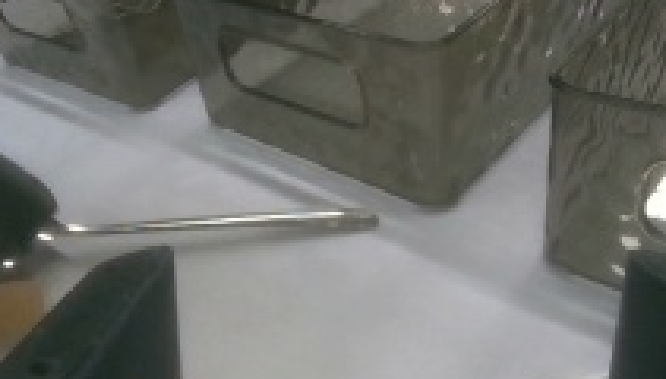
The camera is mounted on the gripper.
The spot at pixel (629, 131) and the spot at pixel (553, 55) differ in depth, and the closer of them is the spot at pixel (629, 131).
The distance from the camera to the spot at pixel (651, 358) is 9.0 centimeters.
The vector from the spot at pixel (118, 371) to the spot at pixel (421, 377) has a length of 16.5 centimeters.
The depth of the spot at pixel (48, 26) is 39.6 centimeters.
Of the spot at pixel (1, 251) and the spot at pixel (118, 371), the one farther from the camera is the spot at pixel (1, 251).
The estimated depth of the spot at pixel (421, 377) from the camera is 22.5 centimeters.
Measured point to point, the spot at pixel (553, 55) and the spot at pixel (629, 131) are 12.2 centimeters apart.
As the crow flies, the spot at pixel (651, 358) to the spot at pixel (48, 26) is 38.5 centimeters.
